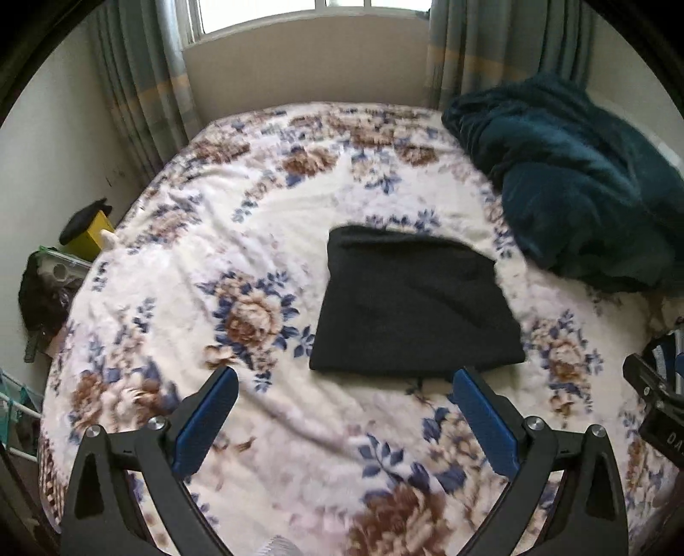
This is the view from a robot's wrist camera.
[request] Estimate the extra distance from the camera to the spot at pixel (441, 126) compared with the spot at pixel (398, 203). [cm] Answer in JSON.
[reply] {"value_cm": 20.8}
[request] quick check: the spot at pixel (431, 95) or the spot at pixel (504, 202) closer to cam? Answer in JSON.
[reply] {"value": "spot at pixel (504, 202)"}
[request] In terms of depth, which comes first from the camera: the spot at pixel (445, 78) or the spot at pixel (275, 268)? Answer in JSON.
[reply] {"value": "spot at pixel (275, 268)"}
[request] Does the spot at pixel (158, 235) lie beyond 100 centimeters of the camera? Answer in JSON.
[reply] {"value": false}
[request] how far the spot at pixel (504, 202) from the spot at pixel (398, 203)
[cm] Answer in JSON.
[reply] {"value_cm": 25.0}
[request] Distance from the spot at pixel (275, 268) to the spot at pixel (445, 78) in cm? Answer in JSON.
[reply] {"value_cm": 109.9}
